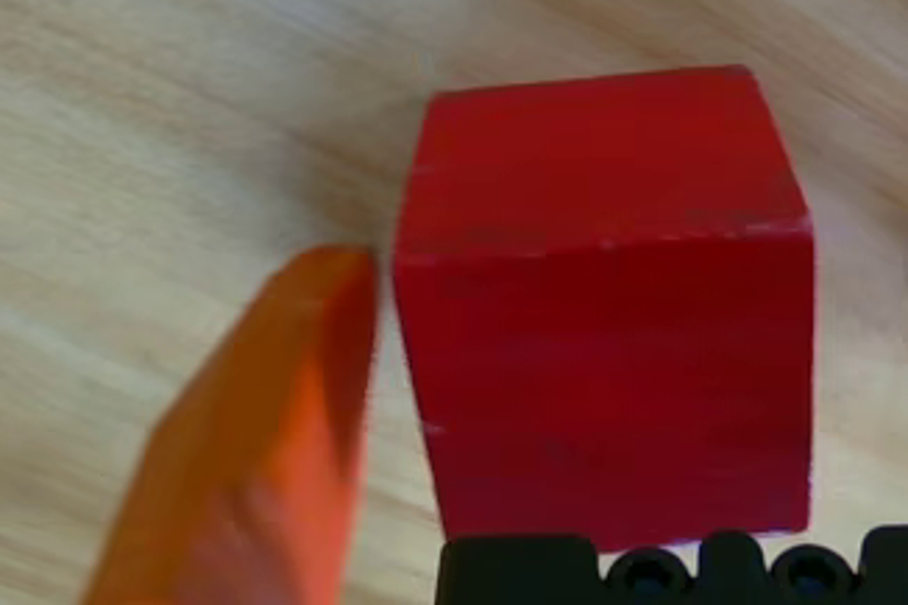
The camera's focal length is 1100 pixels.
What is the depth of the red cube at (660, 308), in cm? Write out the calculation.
Actual span ~ 3.8 cm
Edge pixels: (404, 332), (811, 294)
Span in pixels = sqrt((811 - 404)**2 + (332 - 294)**2) = 409 px
Distance = focal length * actual span / span in pixels = 1100 * 3.8 / 409 = 10.2 cm
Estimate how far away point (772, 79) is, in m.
0.137
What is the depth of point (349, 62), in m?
0.134
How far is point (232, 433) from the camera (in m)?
0.101
